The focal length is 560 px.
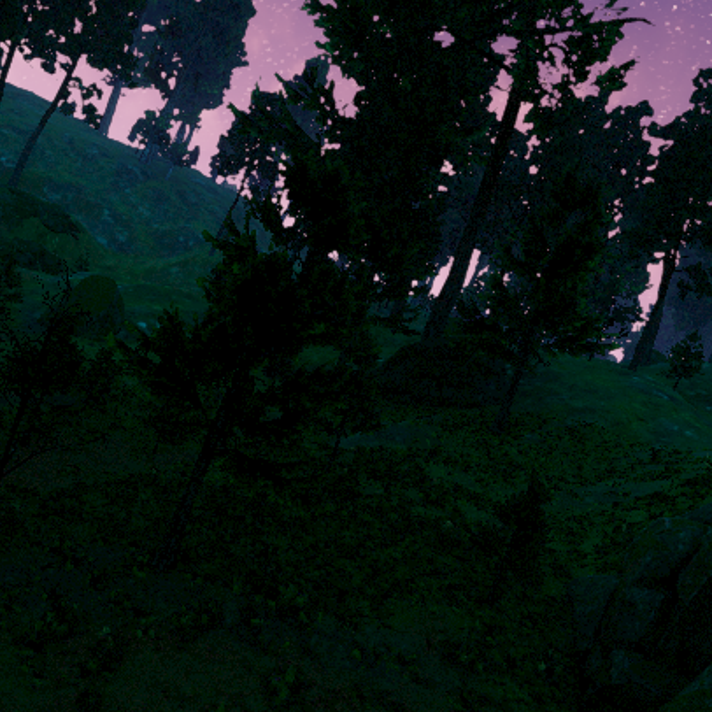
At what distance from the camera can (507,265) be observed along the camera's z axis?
33915mm

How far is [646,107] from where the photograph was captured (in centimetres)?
7517

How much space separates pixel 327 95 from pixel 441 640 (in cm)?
5063

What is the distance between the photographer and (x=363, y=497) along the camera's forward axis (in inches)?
878

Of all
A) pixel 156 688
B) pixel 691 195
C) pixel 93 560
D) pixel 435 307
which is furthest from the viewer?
pixel 691 195

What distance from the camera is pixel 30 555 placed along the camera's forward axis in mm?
15458

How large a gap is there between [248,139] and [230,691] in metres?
73.6

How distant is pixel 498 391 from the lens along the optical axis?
138 feet

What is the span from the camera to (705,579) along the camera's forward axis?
1315 centimetres

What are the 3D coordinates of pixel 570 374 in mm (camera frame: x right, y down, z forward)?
(17856, 1382, 47388)

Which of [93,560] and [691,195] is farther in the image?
[691,195]

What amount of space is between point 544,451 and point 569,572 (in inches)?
520

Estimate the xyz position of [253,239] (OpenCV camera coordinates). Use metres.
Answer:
(-2.89, -3.31, 15.51)

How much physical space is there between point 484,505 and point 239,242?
15.4 m

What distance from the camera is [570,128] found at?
6557cm

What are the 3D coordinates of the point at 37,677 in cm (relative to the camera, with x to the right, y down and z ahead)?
(-624, 626, 1122)

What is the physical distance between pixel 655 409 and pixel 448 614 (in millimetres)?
32821

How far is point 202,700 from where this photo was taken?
1088cm

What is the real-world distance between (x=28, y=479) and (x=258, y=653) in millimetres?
13934

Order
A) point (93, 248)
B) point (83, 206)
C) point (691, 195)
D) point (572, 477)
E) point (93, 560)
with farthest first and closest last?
point (83, 206)
point (93, 248)
point (691, 195)
point (572, 477)
point (93, 560)

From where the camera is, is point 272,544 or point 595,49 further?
point 595,49

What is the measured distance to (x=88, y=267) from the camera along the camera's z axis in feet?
217
